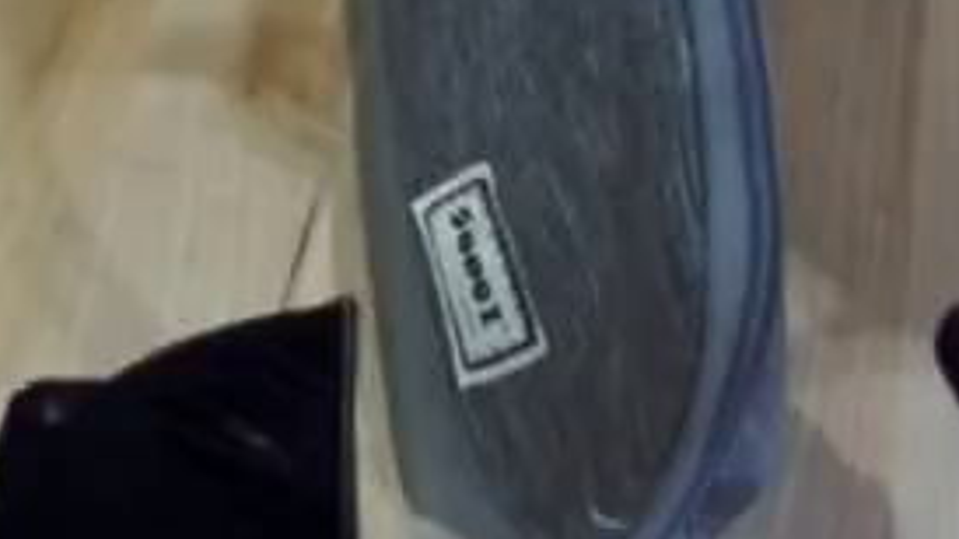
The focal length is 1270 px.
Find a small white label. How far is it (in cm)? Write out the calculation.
Position in the image: (495, 330)
Opposite edges: (444, 182), (505, 375)
Size in pixels = √((505 - 444)² + (375 - 182)²) = 202 px
Physical size ≈ 3.9 cm
Distance from the camera = focal length · physical size / size in pixels = 1270 · 3.9 / 202 = 24.5 cm
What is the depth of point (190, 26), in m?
0.29
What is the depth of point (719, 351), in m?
0.20
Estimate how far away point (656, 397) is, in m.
0.20
